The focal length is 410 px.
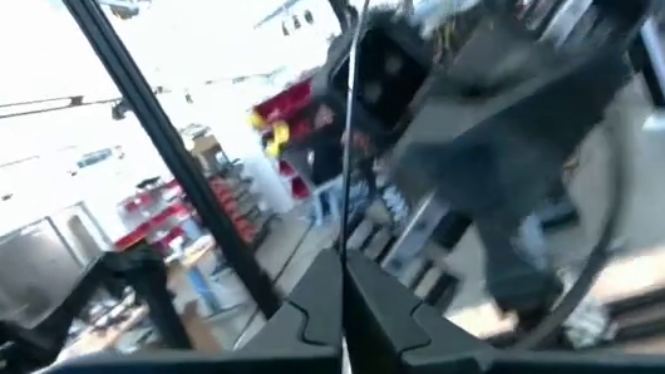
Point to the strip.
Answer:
(348, 138)

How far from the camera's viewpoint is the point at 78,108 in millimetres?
3534

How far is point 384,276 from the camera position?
85 millimetres

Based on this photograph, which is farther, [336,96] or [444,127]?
[336,96]

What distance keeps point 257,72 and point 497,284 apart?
4691mm

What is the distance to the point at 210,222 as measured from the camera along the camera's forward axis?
0.627 metres

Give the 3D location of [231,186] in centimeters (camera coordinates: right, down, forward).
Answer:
(-127.6, -0.6, 504.5)

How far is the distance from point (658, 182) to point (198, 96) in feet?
14.248

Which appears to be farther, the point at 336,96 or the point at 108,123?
the point at 108,123

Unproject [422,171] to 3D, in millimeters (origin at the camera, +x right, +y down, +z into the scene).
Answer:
(36, -6, 168)

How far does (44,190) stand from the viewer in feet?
11.483

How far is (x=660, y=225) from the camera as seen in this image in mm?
2126

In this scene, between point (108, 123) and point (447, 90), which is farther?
point (108, 123)

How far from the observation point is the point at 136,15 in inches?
162.61

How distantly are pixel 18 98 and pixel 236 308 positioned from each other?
8.167 ft

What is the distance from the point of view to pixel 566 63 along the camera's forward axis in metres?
0.126

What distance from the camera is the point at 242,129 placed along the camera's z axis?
5.001m

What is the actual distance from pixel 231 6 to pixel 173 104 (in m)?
1.302
